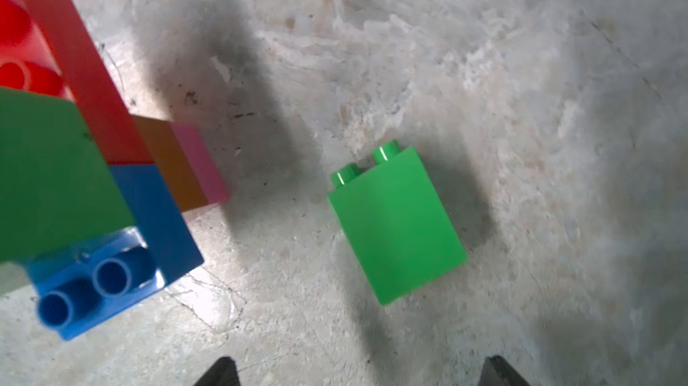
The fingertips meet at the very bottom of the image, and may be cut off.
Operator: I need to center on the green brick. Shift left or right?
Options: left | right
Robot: right
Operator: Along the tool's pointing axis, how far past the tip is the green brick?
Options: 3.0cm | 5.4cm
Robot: 3.0cm
